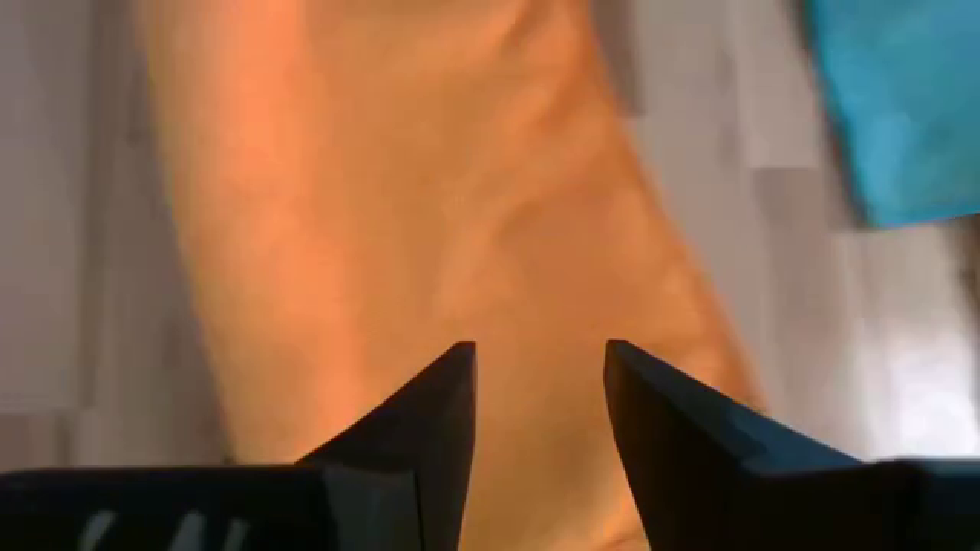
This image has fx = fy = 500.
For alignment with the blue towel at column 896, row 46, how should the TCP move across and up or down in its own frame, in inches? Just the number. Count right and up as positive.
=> (6.2, 2.9)
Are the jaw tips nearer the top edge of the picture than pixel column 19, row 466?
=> yes
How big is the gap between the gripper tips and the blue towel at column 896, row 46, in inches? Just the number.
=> 8.7
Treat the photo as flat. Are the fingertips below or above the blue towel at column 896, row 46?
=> below
